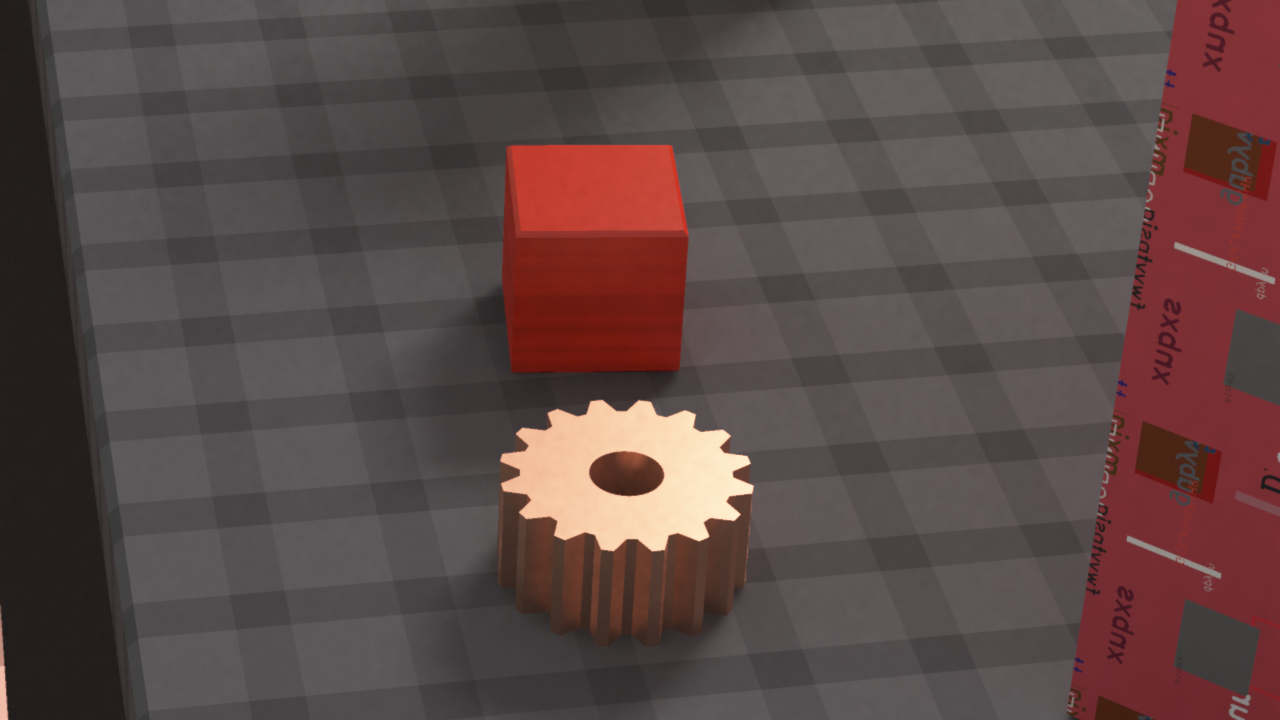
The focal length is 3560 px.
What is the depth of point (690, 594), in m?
0.619
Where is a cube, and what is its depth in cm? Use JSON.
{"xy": [593, 258], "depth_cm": 67.2}
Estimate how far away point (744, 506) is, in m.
0.625
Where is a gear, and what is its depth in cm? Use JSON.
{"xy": [623, 522], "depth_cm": 61.5}
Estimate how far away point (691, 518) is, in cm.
61.7
